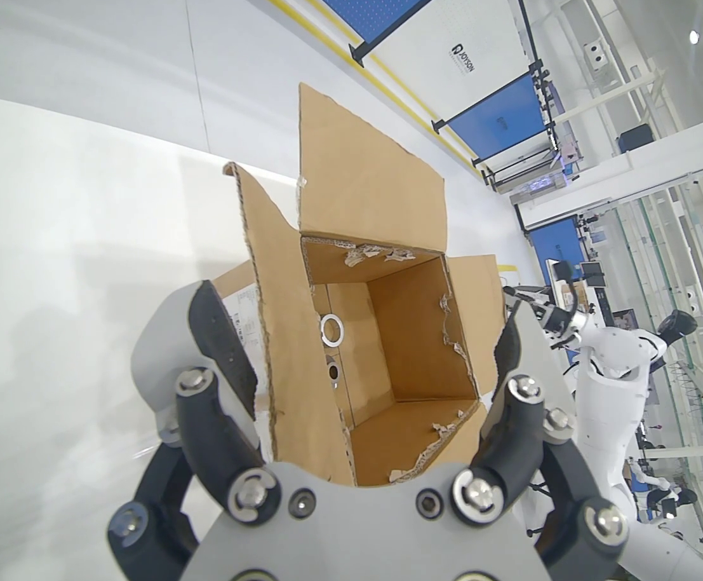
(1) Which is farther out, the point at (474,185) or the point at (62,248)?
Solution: The point at (474,185).
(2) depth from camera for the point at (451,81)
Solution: 8.3 feet.
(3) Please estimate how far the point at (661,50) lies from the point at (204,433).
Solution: 23.1 feet.
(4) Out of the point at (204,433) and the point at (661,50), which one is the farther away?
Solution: The point at (661,50).
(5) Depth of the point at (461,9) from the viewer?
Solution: 6.3 feet.
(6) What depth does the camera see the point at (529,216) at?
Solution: 16.6 feet.
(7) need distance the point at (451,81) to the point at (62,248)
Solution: 10.1 feet.
